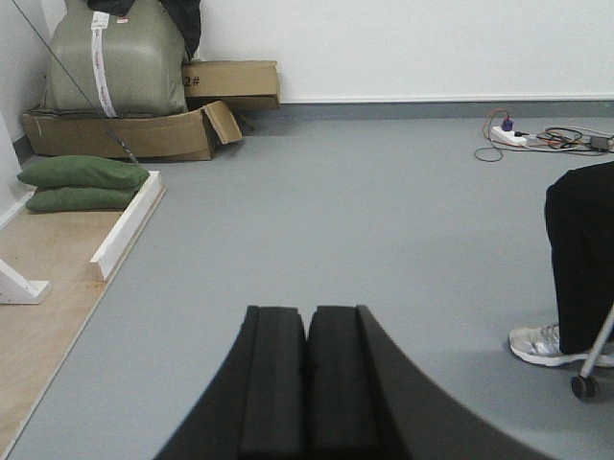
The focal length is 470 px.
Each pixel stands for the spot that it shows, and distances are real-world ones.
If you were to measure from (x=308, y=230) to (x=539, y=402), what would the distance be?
37.49 inches

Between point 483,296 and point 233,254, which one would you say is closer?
point 483,296

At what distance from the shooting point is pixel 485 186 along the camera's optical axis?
2.093 m

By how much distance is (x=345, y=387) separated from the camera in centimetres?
10.0

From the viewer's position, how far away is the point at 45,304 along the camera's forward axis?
1.477 m

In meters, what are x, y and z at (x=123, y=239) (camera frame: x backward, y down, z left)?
(-1.704, 0.088, 0.650)

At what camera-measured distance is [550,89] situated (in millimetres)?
2709

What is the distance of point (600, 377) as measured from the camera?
1.219m

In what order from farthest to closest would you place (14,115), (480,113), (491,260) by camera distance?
(480,113), (14,115), (491,260)

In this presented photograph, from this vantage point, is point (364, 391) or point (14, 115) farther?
point (14, 115)

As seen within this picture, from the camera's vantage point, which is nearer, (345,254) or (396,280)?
(396,280)

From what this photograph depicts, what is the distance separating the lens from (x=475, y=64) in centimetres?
264.8

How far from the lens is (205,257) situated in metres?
1.690

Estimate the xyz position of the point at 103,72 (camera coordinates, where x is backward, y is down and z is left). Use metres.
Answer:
(-2.161, -0.641, 0.912)

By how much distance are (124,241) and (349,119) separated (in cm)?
159.1

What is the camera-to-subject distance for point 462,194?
203.9 centimetres

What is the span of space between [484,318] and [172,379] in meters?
0.891

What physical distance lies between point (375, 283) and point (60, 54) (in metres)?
1.747

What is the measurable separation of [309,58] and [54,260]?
1688 millimetres

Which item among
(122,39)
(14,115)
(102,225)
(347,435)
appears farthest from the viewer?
(14,115)

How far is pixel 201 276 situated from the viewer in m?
1.600

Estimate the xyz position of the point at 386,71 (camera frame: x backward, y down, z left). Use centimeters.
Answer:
(-269.0, -80.7, -45.0)

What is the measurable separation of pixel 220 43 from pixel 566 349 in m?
2.246
